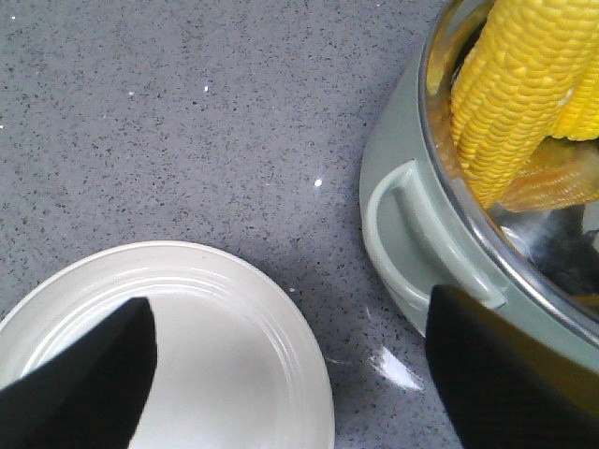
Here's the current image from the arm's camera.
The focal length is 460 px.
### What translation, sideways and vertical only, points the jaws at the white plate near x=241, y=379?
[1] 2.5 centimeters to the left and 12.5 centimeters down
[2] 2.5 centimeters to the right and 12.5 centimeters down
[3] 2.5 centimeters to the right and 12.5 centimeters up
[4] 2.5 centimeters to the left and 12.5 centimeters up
1

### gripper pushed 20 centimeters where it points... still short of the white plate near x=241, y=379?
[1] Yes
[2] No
2

